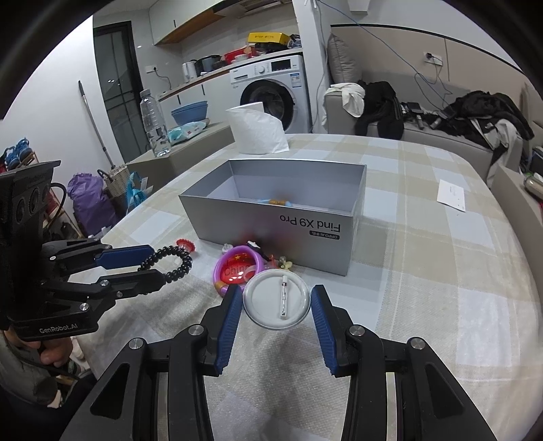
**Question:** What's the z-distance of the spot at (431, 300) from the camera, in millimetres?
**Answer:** 135 millimetres

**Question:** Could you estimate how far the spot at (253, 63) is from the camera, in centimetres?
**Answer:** 114.9 centimetres

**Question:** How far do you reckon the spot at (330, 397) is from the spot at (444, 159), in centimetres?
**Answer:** 50.5 centimetres

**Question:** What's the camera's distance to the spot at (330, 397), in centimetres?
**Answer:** 10.1 centimetres

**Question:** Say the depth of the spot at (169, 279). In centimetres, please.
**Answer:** 15.2 centimetres

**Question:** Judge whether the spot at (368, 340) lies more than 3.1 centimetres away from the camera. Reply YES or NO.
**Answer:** YES

